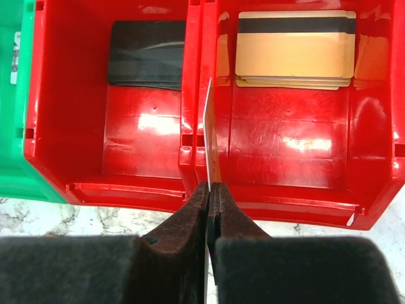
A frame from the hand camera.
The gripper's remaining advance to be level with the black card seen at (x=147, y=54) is 0.146 meters.
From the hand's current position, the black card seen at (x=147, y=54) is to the left.
